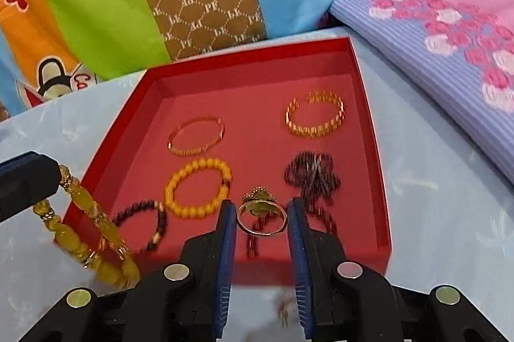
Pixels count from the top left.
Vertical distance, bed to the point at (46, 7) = 16.9 cm
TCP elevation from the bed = 9.7 cm
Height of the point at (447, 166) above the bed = 0.0 cm
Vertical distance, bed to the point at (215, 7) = 7.7 cm
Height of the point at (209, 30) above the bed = 4.8 cm
